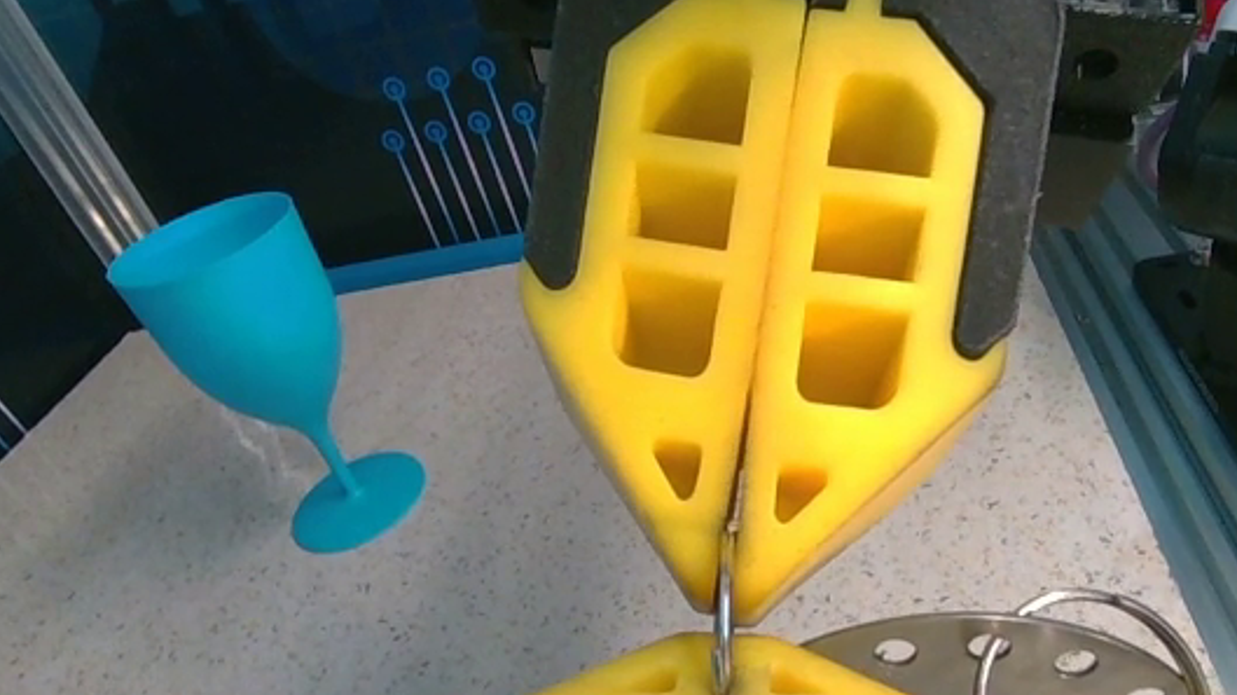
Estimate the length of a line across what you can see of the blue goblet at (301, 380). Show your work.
True size ≈ 18.0 cm
Edges: (184, 217), (399, 518)
Apparent size = √((399 - 184)² + (518 - 217)²) = 370 px
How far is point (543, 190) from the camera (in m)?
0.093
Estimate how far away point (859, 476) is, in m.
0.090
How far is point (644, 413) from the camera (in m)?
0.091
